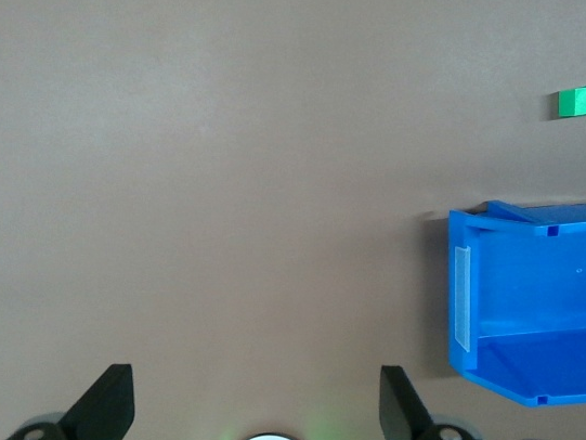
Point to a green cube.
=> (x=583, y=101)
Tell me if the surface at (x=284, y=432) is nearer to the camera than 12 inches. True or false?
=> false
